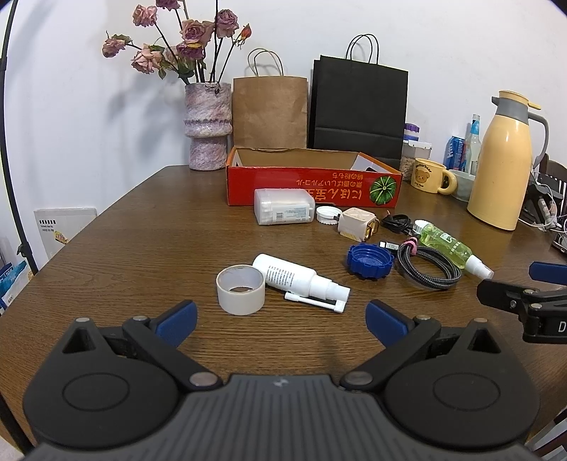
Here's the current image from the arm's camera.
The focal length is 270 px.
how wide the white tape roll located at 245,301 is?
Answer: 4.1 centimetres, roughly.
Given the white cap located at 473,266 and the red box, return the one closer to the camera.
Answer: It's the white cap.
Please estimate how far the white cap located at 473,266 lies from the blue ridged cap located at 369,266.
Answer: About 15.6 centimetres.
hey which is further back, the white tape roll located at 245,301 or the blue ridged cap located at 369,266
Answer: The blue ridged cap.
